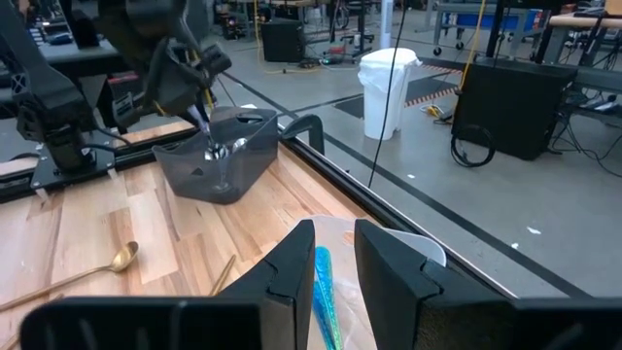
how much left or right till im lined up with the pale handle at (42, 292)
315 millimetres left
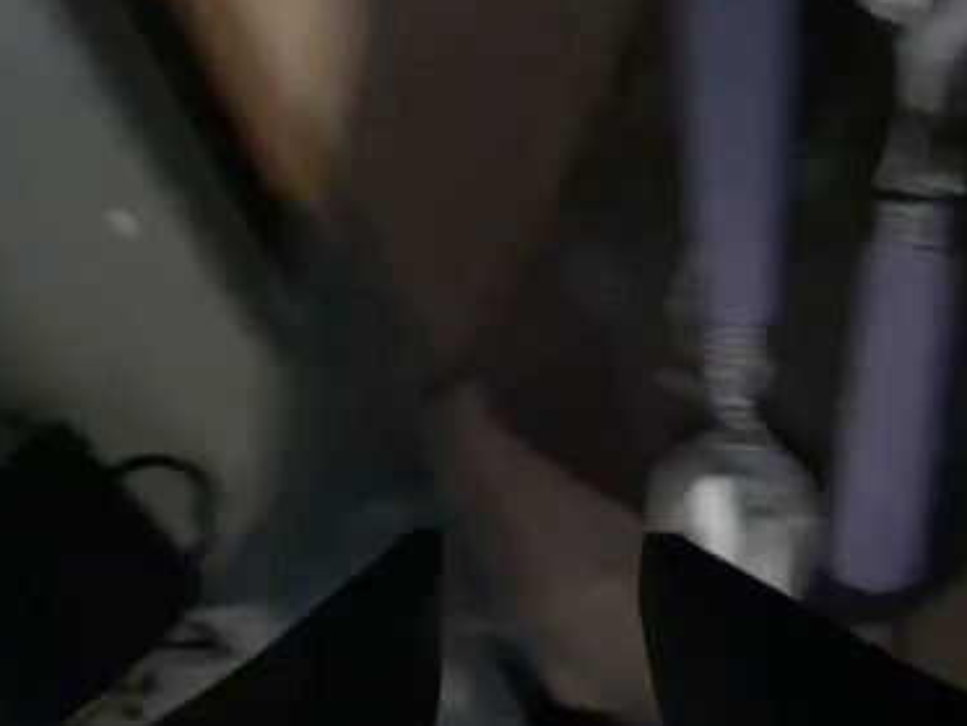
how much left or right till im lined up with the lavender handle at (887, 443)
71 millimetres right
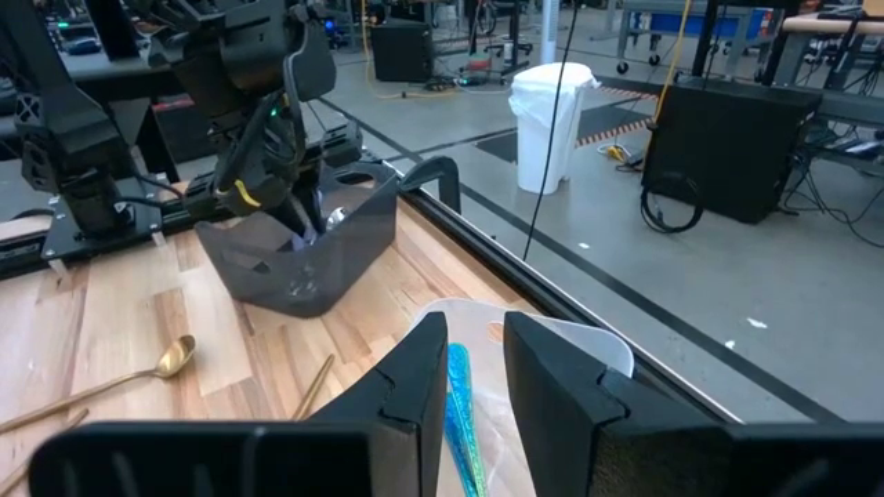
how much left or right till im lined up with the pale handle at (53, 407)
321 millimetres left
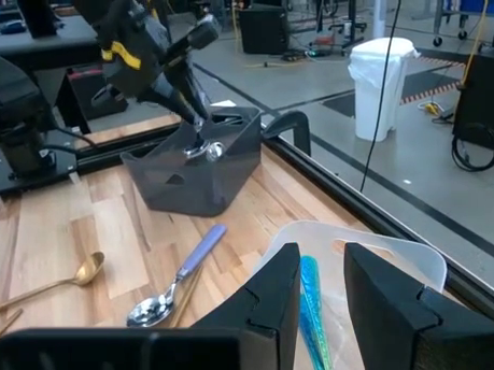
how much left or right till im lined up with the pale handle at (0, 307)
314 millimetres left
